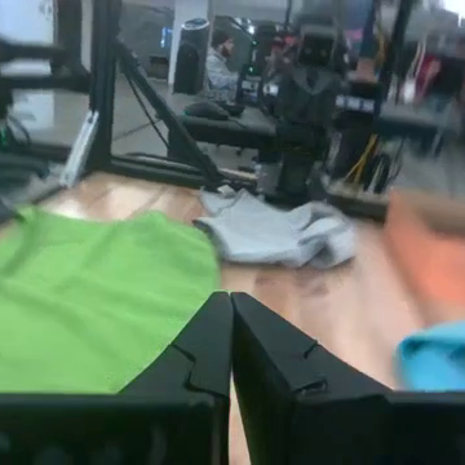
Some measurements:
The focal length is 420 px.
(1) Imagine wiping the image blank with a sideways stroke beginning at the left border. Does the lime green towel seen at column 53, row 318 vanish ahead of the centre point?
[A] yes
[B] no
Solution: [A] yes
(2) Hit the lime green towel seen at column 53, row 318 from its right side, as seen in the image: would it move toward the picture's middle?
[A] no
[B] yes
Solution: [A] no
